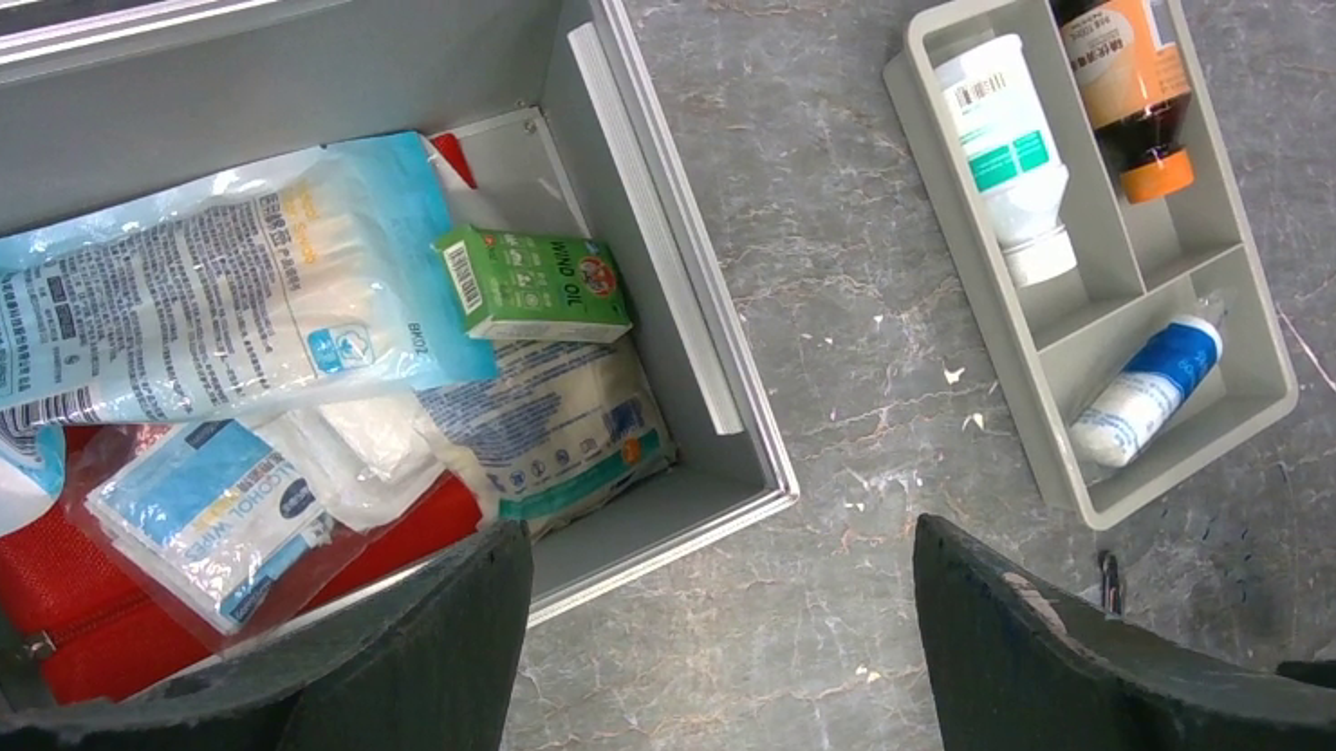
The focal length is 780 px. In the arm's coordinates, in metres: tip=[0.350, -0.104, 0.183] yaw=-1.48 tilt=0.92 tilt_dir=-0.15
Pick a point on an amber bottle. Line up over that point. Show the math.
Amber bottle: at (1145, 154)
Going straight down, the gripper lands at: (606, 487)
Error right in the image ≈ 0.245 m
Error up in the image ≈ 0.145 m
Image right, in the arm's axes = (cos(yaw), sin(yaw)) = (cos(-1.48), sin(-1.48)) = (0.091, -0.996)
Image up, in the arm's axes = (-sin(yaw), cos(yaw)) = (0.996, 0.091)
Move = error right × image right + error up × image up = 0.245 × (0.091, -0.996) + 0.145 × (0.996, 0.091) = (0.167, -0.231) m
New position = tip + move = (0.350, -0.104) + (0.167, -0.231) = (0.517, -0.335) m
Length of the move = √(0.167² + (-0.231)²) = 0.285 m
Lined up already (within 0.02 m)? 0.285 ≥ 0.02, so no
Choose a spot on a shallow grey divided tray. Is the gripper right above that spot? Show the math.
Shallow grey divided tray: at (1165, 251)
Going straight down, the gripper lands at: (606, 487)
Error right in the image ≈ 0.289 m
Error up in the image ≈ 0.111 m
Image right, in the arm's axes = (cos(yaw), sin(yaw)) = (cos(-1.48), sin(-1.48)) = (0.091, -0.996)
Image up, in the arm's axes = (-sin(yaw), cos(yaw)) = (0.996, 0.091)
Move = error right × image right + error up × image up = 0.289 × (0.091, -0.996) + 0.111 × (0.996, 0.091) = (0.137, -0.278) m
New position = tip + move = (0.350, -0.104) + (0.137, -0.278) = (0.487, -0.382) m
Length of the move = √(0.137² + (-0.278)²) = 0.310 m
Lined up (within 0.02 m)? 0.310 ≥ 0.02, so no
